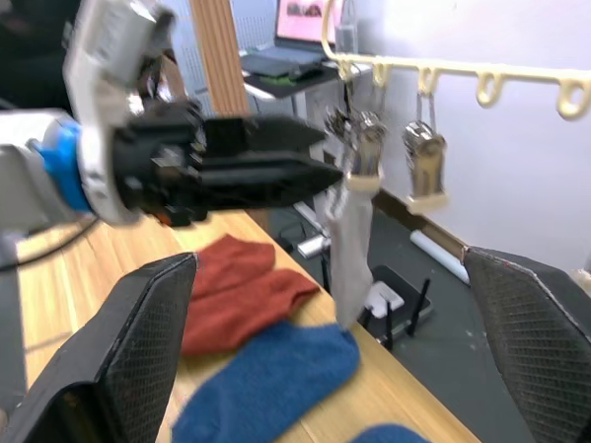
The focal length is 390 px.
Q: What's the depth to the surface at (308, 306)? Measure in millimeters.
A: 424
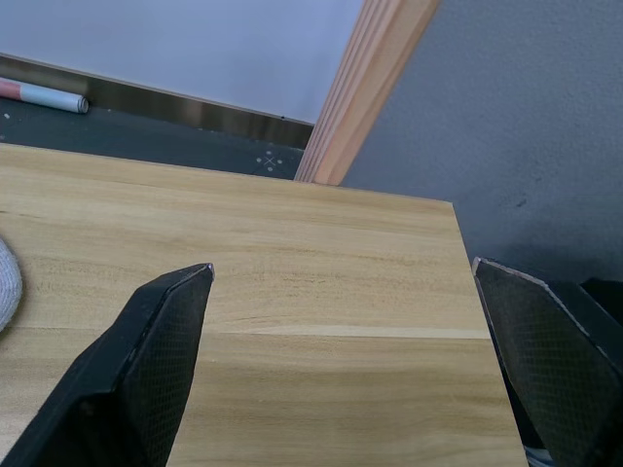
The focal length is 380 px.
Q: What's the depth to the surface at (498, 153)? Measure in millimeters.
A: 527
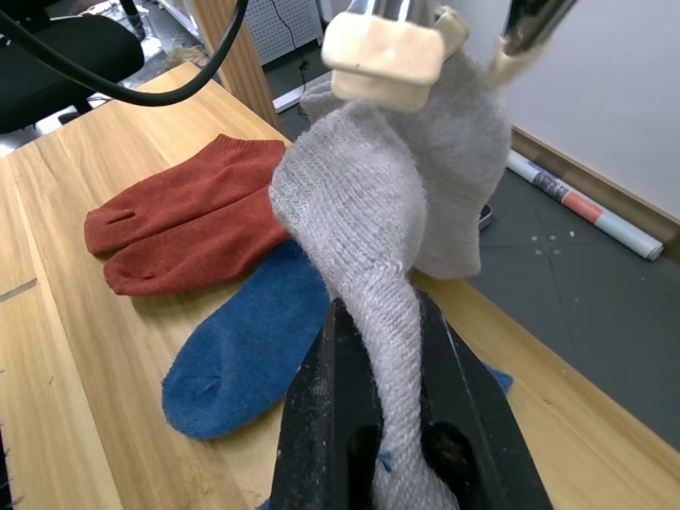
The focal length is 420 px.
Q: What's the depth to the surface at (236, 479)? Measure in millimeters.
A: 235
